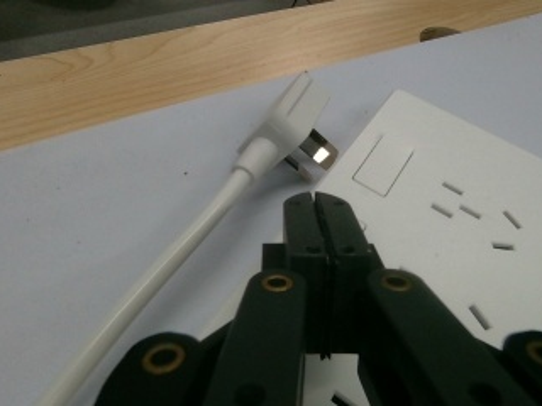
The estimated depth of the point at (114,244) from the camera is 13.9 centimetres.
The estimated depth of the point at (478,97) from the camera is 21.3 centimetres.
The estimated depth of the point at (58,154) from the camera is 16.1 centimetres.
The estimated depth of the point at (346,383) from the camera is 8.7 centimetres.
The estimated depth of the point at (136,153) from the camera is 16.5 centimetres.
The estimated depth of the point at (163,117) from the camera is 17.9 centimetres.
